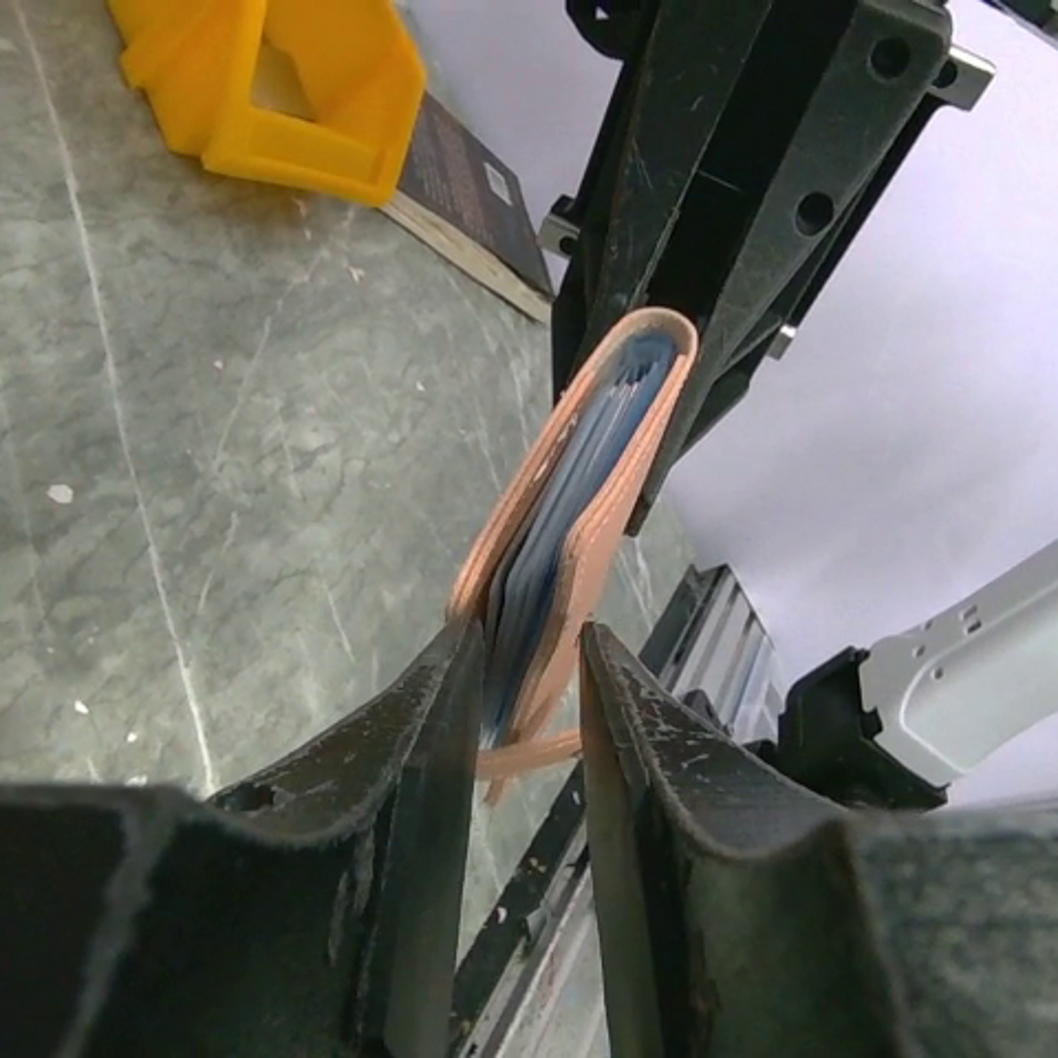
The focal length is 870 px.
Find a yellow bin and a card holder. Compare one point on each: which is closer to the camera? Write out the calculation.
Yellow bin: pixel (195, 54), depth: about 34.3 cm
Card holder: pixel (532, 578), depth: about 15.2 cm
Comparison: 15.2 < 34.3
Closer to the camera: card holder
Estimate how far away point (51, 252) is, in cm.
30.1
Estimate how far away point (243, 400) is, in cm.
35.2
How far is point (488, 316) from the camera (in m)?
0.56
